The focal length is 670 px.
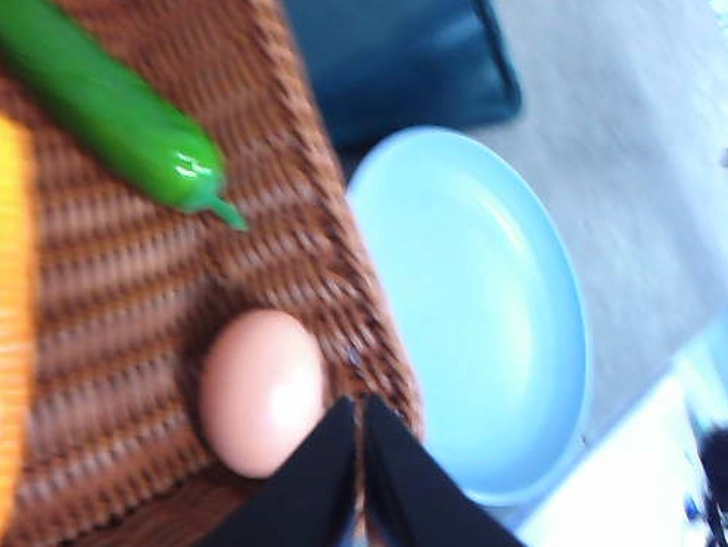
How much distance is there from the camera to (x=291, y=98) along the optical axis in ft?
0.842

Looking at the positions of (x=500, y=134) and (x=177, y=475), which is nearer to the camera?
(x=177, y=475)

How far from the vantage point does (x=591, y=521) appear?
41.9cm

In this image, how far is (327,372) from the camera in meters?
0.264

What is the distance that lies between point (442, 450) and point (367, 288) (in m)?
0.133

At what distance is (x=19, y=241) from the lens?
0.614 ft

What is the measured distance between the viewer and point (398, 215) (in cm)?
37.4

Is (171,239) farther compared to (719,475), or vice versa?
(719,475)

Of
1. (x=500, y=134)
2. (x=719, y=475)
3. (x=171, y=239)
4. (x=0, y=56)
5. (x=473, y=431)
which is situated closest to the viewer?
(x=0, y=56)

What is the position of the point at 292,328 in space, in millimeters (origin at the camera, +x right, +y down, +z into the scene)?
(-26, 20, 246)

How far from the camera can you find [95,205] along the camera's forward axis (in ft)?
0.813

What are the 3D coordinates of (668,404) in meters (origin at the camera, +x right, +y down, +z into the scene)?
(0.233, 0.100, 0.517)

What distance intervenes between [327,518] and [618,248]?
49.9 cm

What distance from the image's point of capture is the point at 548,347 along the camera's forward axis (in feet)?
1.413

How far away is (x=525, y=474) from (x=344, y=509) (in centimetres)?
29.7

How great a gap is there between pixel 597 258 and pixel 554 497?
0.628 feet

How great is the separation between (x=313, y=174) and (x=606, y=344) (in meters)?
0.314

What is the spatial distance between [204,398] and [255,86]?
0.397ft

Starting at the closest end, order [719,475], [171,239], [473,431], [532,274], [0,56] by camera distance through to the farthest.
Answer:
1. [0,56]
2. [171,239]
3. [473,431]
4. [532,274]
5. [719,475]

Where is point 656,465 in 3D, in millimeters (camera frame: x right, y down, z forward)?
(208, 136, 483)

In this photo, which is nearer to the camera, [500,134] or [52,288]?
[52,288]

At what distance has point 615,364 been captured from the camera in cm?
48.7

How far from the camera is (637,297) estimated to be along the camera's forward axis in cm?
53.6
